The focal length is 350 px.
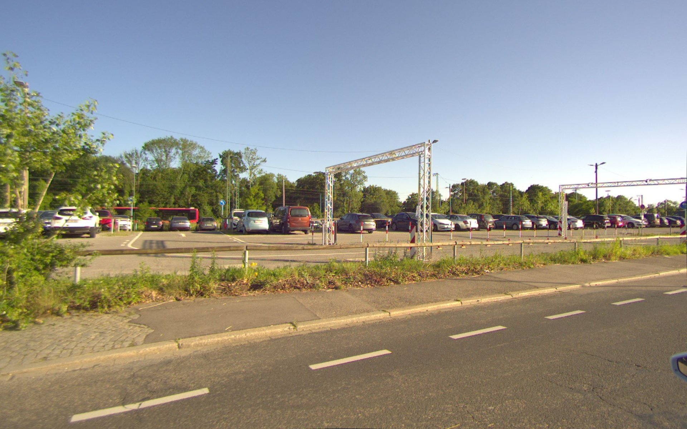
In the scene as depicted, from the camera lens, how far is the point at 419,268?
9.08 metres

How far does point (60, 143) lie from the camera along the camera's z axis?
6.24m

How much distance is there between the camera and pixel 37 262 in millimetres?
5797

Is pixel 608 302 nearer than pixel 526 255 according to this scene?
Yes

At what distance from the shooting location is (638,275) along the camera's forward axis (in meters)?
9.25

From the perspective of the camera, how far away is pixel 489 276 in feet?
28.8

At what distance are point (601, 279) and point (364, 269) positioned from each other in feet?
19.2

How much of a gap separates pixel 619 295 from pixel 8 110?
36.0ft

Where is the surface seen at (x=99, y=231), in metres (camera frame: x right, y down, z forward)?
(-14.59, 0.80, 20.82)

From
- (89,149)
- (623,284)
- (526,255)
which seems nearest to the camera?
(89,149)

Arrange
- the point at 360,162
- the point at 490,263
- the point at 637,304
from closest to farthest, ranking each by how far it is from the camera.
the point at 637,304, the point at 490,263, the point at 360,162

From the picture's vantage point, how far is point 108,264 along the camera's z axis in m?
9.33

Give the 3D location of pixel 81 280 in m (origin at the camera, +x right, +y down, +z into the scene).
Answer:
(-5.06, 1.17, 6.73)

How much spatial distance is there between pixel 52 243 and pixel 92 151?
1753 mm

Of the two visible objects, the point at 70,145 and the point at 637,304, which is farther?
the point at 70,145

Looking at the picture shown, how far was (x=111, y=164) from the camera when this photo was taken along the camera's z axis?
5543mm

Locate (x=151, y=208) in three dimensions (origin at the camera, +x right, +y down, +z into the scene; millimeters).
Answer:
(-23871, -1028, 43188)

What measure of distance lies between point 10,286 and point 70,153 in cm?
225

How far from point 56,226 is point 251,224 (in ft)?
54.5

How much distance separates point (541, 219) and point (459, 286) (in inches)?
1312

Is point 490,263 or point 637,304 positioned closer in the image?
point 637,304

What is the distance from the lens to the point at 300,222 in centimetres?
2306

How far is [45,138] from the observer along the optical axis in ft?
21.9
